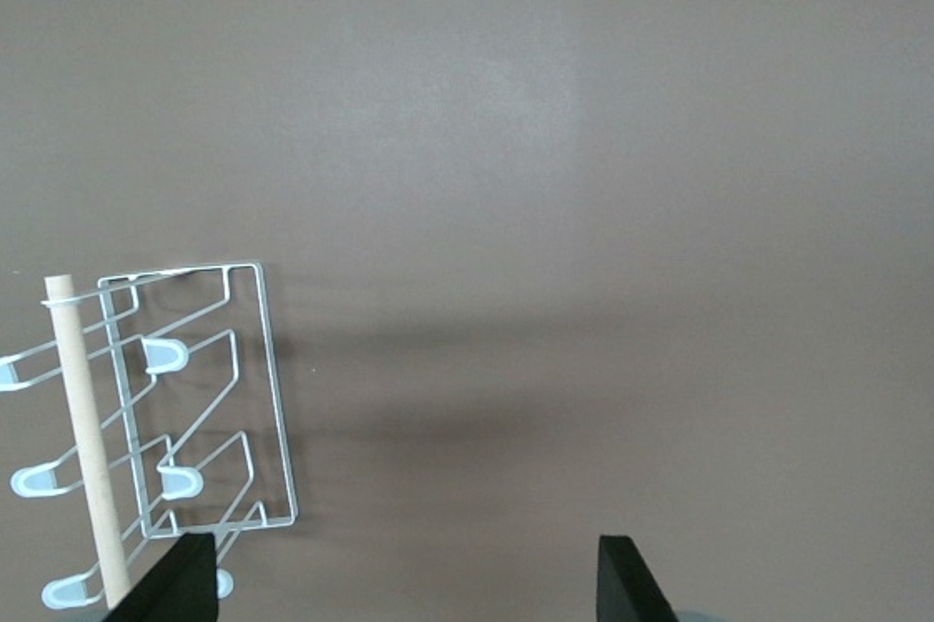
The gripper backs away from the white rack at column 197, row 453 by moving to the right.
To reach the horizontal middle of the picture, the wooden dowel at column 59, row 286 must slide right.
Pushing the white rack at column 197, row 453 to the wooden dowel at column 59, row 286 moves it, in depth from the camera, closer
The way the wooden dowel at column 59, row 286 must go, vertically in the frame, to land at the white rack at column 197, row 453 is down.
